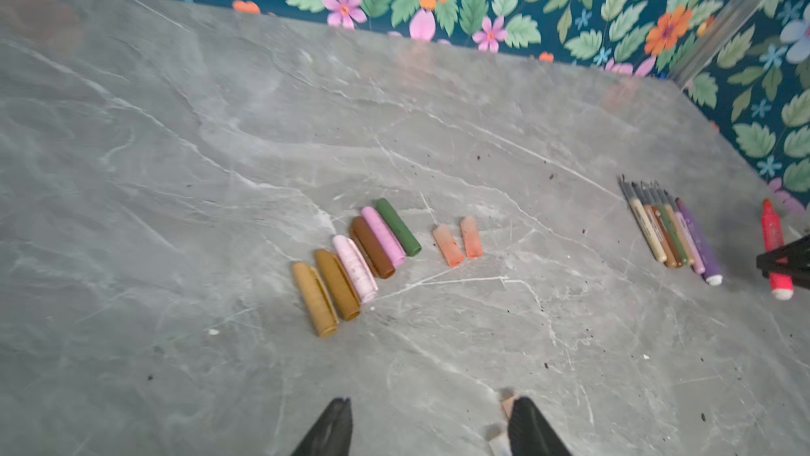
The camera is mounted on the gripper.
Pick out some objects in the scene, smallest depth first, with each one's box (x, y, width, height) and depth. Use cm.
light pink chalk stick: [333, 235, 45, 68], 26.3 cm
green crayon: [374, 199, 48, 57], 28.8 cm
orange eraser: [433, 224, 32, 43], 30.2 cm
orange eraser: [460, 216, 24, 42], 32.3 cm
purple marker: [676, 198, 47, 88], 38.2 cm

